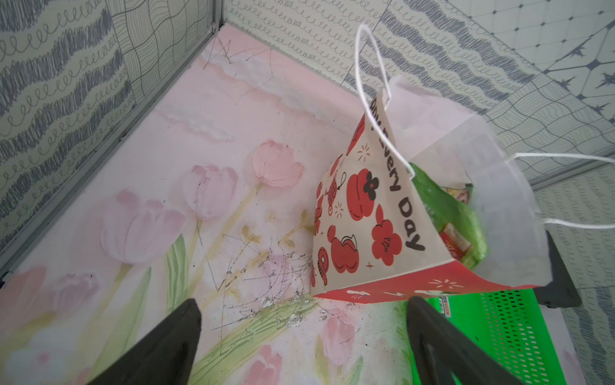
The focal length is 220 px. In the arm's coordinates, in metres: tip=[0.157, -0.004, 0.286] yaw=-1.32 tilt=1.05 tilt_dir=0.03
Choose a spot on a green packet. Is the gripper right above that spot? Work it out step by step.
Green packet: at (455, 221)
Where the gripper would land: (235, 321)
Gap right in the picture ≈ 0.131 m
Gap up in the picture ≈ 0.060 m
Picture right, in the arm's axes = (cos(yaw), sin(yaw)) = (cos(-1.32), sin(-1.32)) = (0.248, -0.969)
Picture up, in the arm's axes = (-sin(yaw), cos(yaw)) = (0.969, 0.248)
Move = gap right × picture right + gap up × picture up = 0.131 × (0.248, -0.969) + 0.060 × (0.969, 0.248) = (0.091, -0.112) m
New position = tip + move = (0.157, -0.004) + (0.091, -0.112) = (0.248, -0.116) m
Distance to move = √(0.091² + (-0.112)²) = 0.144 m
Lined up (within 0.02 m)? 0.144 ≥ 0.02, so no
